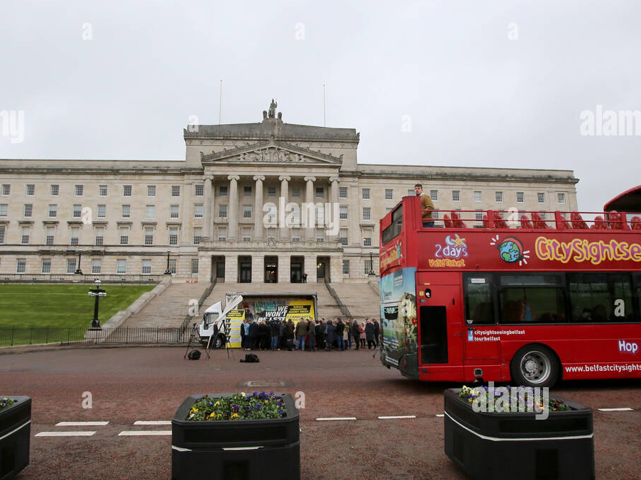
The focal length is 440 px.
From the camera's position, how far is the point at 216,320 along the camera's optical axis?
81.5 ft

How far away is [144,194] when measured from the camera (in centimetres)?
6723

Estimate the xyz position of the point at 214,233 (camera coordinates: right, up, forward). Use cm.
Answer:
(-1563, 91, 6369)

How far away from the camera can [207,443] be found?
4184 mm

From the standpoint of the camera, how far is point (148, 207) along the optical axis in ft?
219

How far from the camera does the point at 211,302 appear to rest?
38.6 metres

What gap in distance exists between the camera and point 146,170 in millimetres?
67329

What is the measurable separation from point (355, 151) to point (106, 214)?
133 feet

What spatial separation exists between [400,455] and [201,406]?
122 inches

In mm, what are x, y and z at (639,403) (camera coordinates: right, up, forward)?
(6838, -3522, 9750)

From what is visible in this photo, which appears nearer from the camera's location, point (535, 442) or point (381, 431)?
point (535, 442)

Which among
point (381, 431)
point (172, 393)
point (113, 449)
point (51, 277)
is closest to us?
point (113, 449)

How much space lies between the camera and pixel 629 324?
37.5ft

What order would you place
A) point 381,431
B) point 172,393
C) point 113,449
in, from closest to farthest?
1. point 113,449
2. point 381,431
3. point 172,393

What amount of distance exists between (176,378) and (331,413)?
251 inches

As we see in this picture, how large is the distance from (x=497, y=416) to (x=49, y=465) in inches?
221

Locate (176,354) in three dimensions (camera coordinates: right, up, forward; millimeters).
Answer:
(-6962, -5501, 20803)

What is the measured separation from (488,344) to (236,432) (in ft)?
27.2

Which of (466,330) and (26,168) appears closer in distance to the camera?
(466,330)

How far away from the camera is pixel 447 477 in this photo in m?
5.38

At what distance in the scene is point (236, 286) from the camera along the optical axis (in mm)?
45202

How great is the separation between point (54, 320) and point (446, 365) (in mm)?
29993

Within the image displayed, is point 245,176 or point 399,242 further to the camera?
point 245,176
